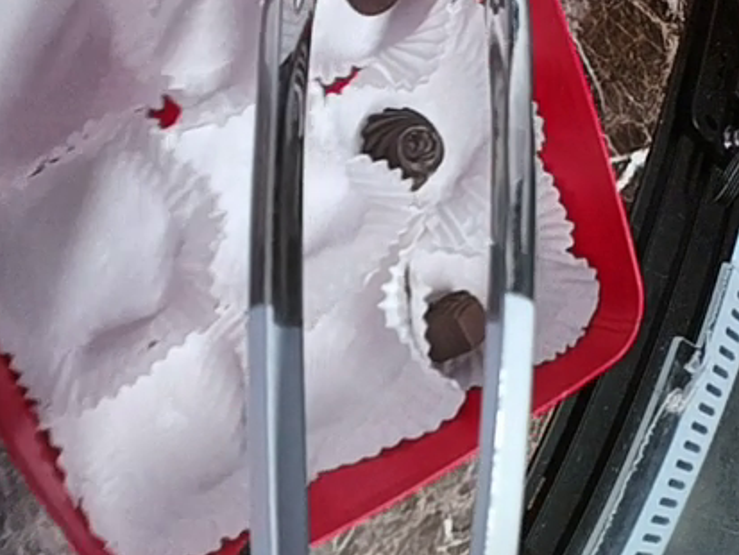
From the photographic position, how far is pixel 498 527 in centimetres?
6.9

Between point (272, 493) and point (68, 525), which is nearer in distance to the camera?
point (272, 493)

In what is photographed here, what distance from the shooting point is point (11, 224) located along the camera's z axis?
0.147 m

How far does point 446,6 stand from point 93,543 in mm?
195

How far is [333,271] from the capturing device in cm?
18.4

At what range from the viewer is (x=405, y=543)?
0.755 feet

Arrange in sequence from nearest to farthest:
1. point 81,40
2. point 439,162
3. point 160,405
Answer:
1. point 81,40
2. point 160,405
3. point 439,162

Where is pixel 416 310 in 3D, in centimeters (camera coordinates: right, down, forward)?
(1.5, 1.1, 19.7)

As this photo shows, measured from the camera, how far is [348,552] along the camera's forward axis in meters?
0.220

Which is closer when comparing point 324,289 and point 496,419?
point 496,419

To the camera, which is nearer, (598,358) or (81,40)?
(81,40)

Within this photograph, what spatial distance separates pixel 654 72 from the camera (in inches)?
10.38

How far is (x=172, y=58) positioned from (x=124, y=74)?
0.015m

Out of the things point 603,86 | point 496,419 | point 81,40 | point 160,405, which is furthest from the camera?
point 603,86

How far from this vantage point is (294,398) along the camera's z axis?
0.072 meters

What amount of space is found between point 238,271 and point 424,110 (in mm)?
87

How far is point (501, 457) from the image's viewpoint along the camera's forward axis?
0.069 metres

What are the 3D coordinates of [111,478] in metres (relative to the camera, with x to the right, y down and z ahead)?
(-0.073, 0.058, 0.159)

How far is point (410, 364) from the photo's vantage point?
0.188 m

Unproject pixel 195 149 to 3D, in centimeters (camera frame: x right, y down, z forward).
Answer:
(-4.9, -3.6, 16.6)

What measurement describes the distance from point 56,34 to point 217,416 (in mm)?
124

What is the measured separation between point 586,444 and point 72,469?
213 mm

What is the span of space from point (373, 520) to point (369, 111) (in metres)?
0.149
